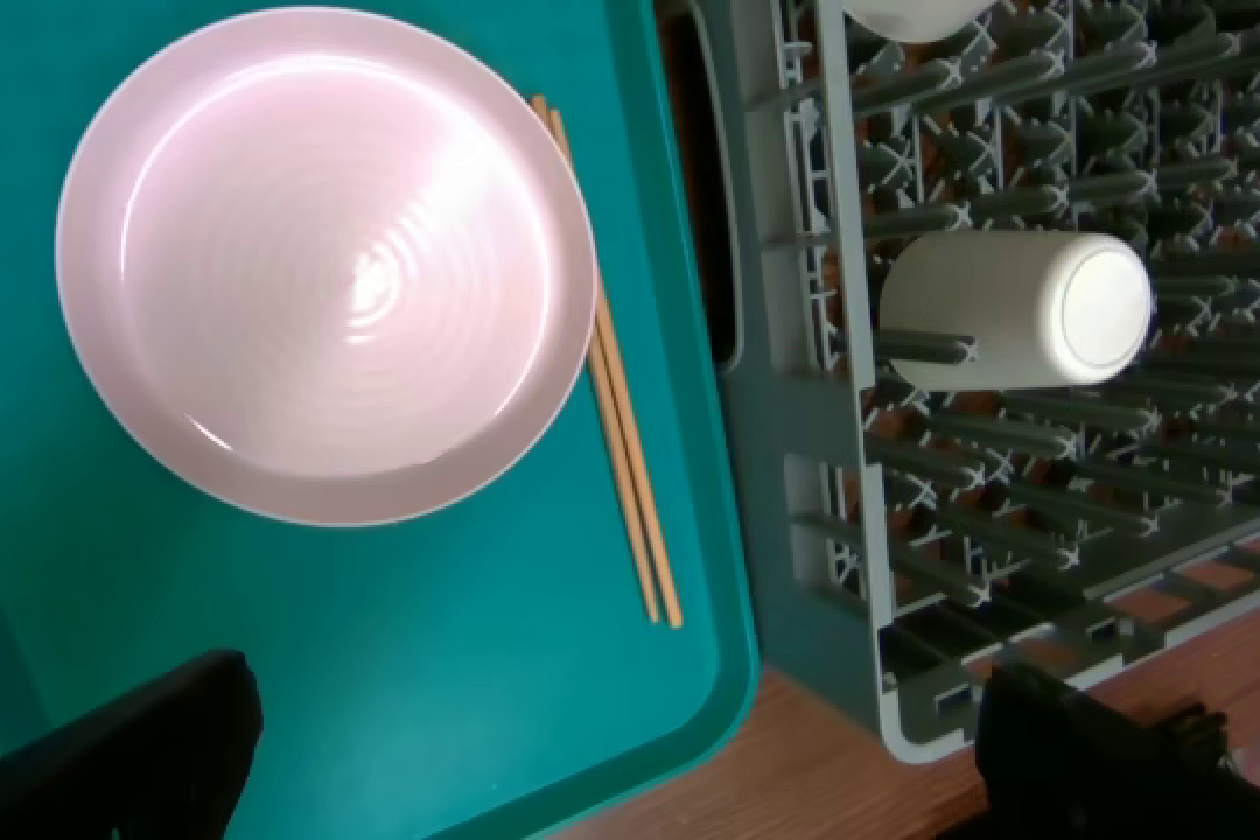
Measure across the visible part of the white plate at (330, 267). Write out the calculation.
True span ≈ 18.6 cm
Edges: (57, 267), (593, 267)
Apparent span = 593 − 57 = 536 px
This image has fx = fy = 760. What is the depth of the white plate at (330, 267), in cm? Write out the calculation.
Depth = focal length × true span ÷ apparent span = 760 × 18.6 ÷ 536 = 26.4 cm
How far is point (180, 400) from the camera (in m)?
0.275
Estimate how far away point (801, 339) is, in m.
0.304
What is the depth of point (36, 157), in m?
0.255
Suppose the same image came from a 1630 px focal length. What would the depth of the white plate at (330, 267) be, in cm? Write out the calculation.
Depth = focal length × true span ÷ apparent span = 1630 × 18.6 ÷ 536 = 56.6 cm
